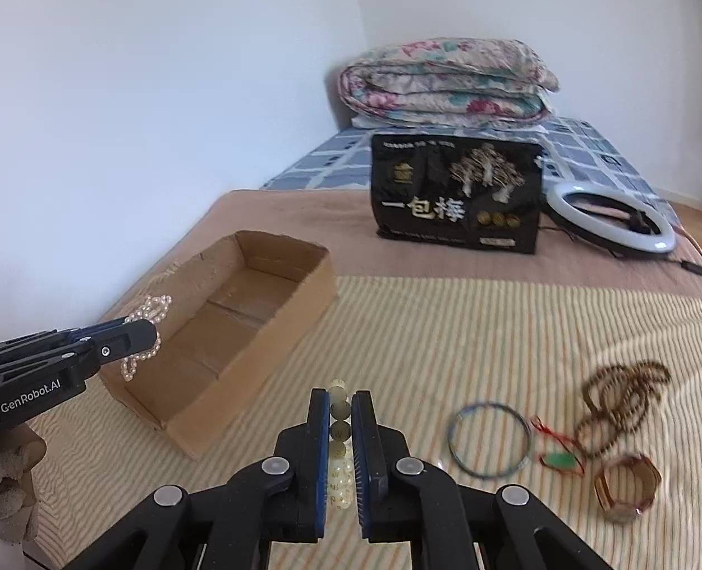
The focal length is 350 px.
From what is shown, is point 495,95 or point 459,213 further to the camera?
point 495,95

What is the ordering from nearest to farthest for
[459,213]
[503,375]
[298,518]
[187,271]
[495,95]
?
[298,518]
[503,375]
[187,271]
[459,213]
[495,95]

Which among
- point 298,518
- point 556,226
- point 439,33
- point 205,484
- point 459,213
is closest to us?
point 298,518

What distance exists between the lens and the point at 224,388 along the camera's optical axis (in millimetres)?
265

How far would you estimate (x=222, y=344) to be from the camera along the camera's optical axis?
0.366 meters

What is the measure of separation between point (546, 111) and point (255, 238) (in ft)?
3.424

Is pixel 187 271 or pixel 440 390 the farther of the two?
pixel 187 271

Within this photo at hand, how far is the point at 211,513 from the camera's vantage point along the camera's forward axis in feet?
0.184

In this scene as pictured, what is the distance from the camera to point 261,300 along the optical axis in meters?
0.413

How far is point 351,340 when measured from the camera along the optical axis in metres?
0.352

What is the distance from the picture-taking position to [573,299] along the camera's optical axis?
1.126 feet

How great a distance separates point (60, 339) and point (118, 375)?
0.203 meters

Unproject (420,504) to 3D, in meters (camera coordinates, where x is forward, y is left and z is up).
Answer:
(0.059, -0.015, -0.044)

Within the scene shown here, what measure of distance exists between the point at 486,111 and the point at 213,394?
3.741 feet

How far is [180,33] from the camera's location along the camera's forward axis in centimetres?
50.9

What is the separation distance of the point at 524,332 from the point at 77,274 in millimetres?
627

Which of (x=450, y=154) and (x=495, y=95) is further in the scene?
(x=495, y=95)

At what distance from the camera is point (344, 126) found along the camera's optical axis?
1.238 meters

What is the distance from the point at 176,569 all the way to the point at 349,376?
0.913 feet

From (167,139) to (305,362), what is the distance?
52.4 centimetres

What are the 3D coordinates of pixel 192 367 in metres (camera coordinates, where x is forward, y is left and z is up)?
(0.342, 0.173, -0.089)

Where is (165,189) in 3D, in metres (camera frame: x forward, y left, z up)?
(0.578, 0.353, 0.190)

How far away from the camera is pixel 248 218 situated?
63.4 centimetres
